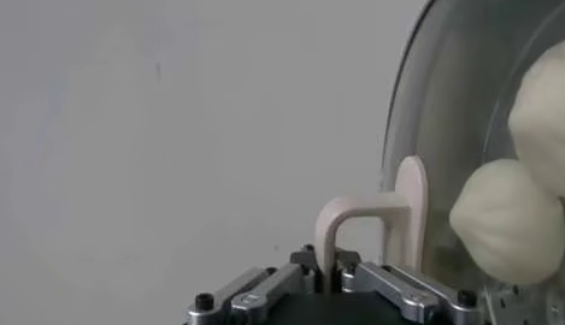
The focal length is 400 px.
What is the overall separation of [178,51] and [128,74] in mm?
68

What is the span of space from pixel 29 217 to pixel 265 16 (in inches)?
15.23

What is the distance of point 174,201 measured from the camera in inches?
19.87

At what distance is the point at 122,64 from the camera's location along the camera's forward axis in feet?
1.613

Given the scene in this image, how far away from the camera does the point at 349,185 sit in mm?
509

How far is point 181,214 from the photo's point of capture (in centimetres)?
50.6

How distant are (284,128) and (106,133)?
0.220m

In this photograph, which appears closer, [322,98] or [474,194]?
[474,194]

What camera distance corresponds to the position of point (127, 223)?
50.7 cm

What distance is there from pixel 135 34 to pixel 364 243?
15.34 inches

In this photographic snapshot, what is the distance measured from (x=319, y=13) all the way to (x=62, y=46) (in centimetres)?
31.5

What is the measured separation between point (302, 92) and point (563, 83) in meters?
0.353

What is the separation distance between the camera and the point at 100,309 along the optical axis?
20.20 inches

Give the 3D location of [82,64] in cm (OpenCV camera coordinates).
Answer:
(-24.2, -11.9, 49.1)

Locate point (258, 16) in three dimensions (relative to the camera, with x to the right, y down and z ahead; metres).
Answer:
(-0.029, -0.179, 0.490)

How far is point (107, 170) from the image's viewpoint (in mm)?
502

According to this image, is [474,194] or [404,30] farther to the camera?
[404,30]

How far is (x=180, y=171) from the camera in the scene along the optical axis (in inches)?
19.78

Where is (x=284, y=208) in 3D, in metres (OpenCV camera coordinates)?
(0.003, 0.059, 0.508)

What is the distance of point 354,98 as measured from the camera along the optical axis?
1.632ft

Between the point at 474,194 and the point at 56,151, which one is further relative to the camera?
the point at 56,151
